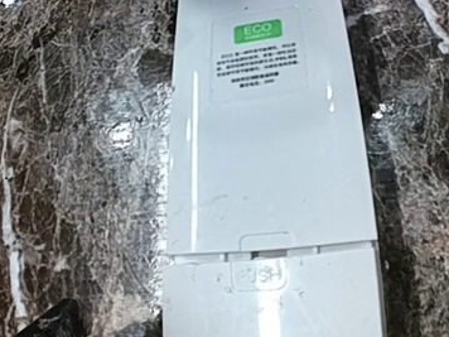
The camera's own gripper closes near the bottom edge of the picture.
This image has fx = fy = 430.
Input: sideways + vertical offset from gripper axis to the green label
(Unit: cm)
Output: right by 0.0 cm; up by 5.3 cm
